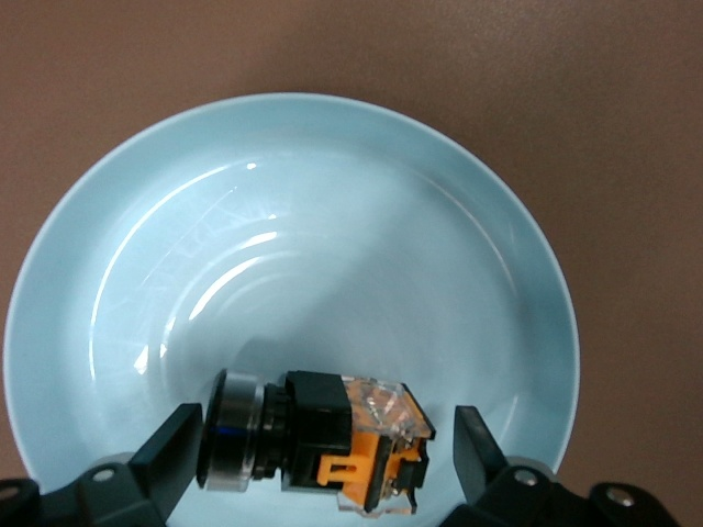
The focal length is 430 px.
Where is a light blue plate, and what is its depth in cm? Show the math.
Pixel: (267, 235)
Opposite edges: (20, 275), (575, 335)
Apparent size = √((575 - 20)² + (335 - 275)²) = 558 px
Real size ≈ 17.4 cm
Depth = focal length × real size / apparent size = 430 × 17.4 / 558 = 13.4 cm
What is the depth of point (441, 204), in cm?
13.9
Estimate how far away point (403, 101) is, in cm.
14.3
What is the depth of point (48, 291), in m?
0.133
